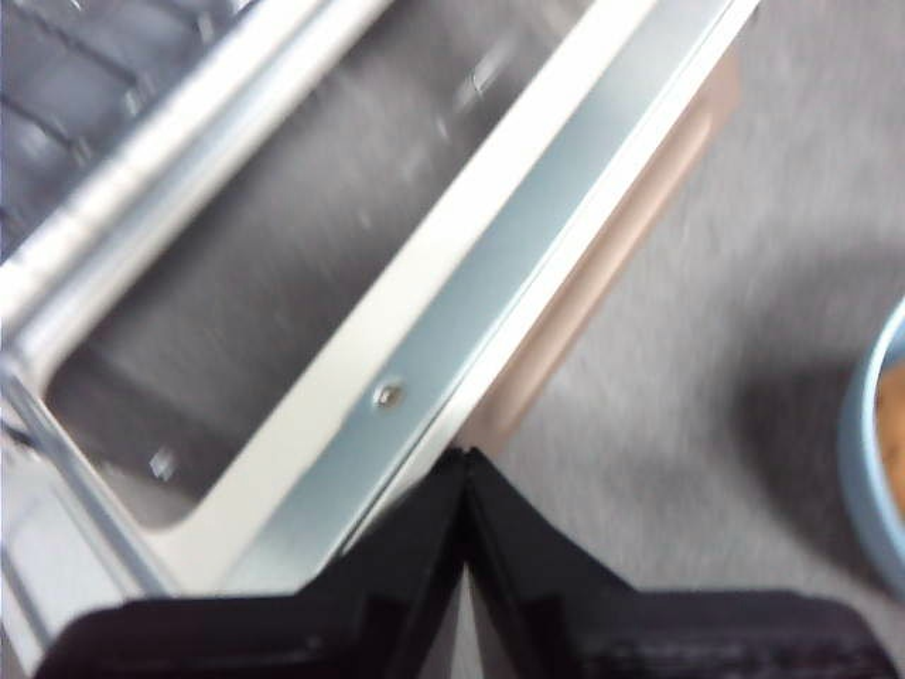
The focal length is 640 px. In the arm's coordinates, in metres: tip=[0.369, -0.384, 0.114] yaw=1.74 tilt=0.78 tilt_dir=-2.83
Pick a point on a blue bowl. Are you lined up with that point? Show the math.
Blue bowl: pixel (878, 519)
Spot straight below the gripper: (508, 547)
Error right in the picture ~ 0.108 m
Error up in the picture ~ 0.005 m
Picture right, in the arm's axes = (cos(yaw), sin(yaw)) = (cos(1.74), sin(1.74)) = (-0.168, 0.986)
Picture up, in the arm's axes = (-sin(yaw), cos(yaw)) = (-0.986, -0.168)
Move = error right * picture right + error up * picture up = 0.108 * (-0.168, 0.986) + 0.005 * (-0.986, -0.168) = (-0.023, 0.106) m
Goal = tip + move = (0.369, -0.384) + (-0.023, 0.106) = (0.346, -0.278) m
Length of the move = sqrt((-0.023)**2 + 0.106**2) = 0.108 m
Lined up (within 0.02 m)? 0.108 >= 0.02, so no
